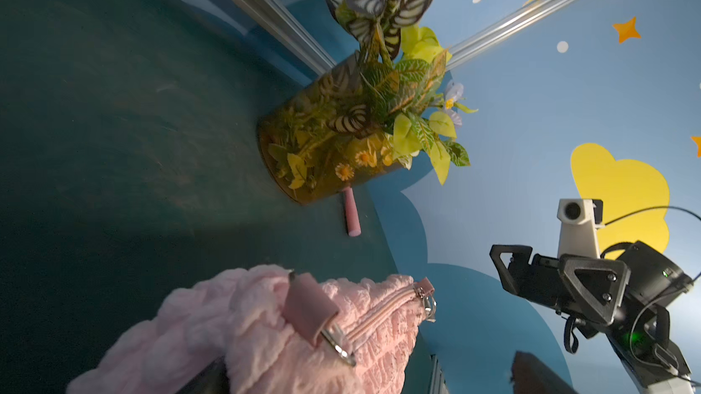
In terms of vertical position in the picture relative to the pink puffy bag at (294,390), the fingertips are further up.
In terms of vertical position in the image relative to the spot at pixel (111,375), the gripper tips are further up.
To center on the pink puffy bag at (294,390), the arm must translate left.
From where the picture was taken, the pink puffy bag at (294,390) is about 0.079 m away.
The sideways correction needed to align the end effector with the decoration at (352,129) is 0.029 m to the left.
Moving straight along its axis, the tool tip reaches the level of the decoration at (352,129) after 0.267 m.
